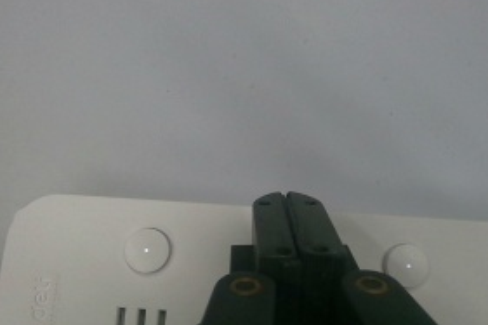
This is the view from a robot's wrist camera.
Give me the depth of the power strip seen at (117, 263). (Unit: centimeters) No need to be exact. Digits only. 12
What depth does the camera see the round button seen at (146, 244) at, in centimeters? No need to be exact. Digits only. 12
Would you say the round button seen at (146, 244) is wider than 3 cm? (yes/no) no
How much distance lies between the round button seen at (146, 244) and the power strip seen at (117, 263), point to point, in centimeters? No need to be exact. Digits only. 1
